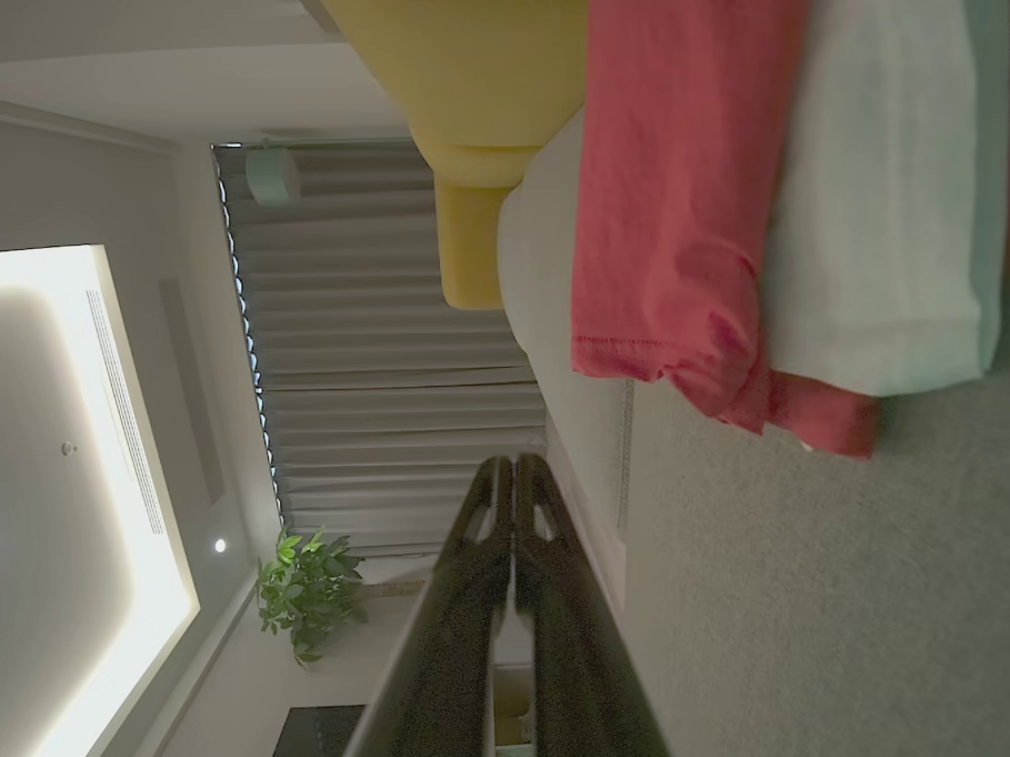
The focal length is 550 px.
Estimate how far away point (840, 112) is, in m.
0.12
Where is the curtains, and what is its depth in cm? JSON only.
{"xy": [373, 351], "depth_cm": 375.6}
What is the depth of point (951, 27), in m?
0.10
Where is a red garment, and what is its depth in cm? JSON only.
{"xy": [675, 207], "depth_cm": 16.3}
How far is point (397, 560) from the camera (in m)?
4.29
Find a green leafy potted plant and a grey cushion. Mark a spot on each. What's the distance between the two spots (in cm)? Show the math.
Green leafy potted plant: pixel (309, 589), depth ≈ 338.1 cm
Grey cushion: pixel (909, 595), depth ≈ 14.3 cm
Offset across the image ≈ 164.5 cm
Depth offset = 338.1 - 14.3 = 323.8 cm
Total distance = √(offset across the image² + depth offset²) = √(164.5² + 323.8²) = 363.2 cm
